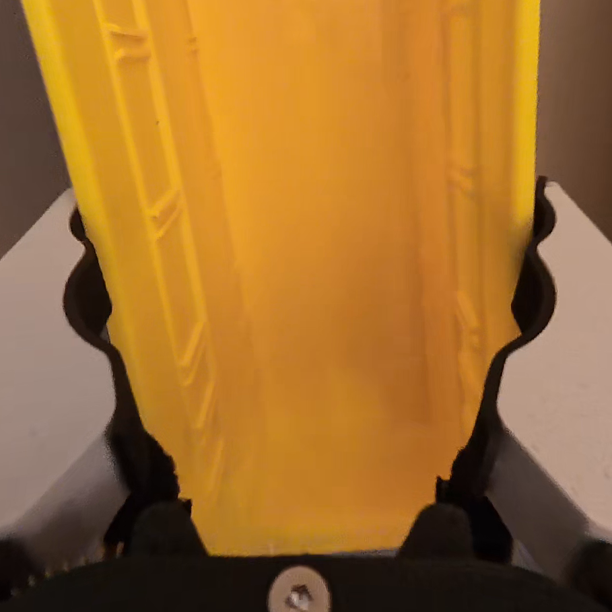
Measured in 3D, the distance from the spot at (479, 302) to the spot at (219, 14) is 5in.
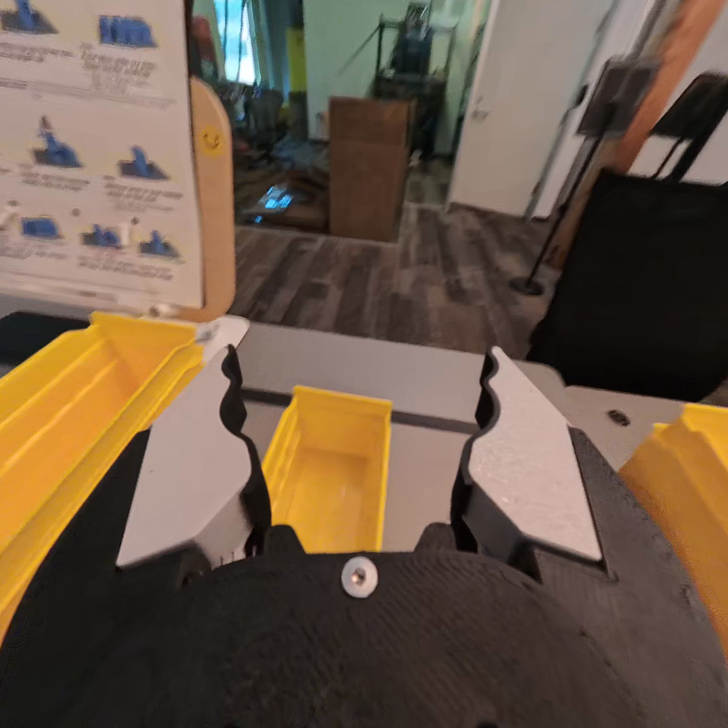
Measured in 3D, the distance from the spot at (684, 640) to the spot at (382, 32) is 253in.
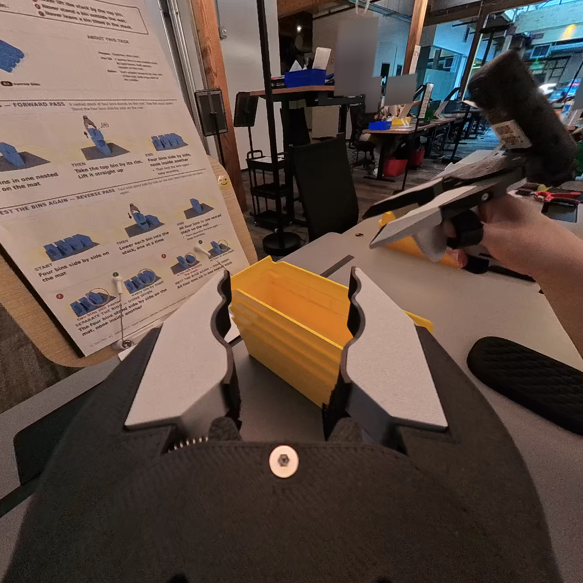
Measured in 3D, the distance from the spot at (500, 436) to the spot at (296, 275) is 14in.
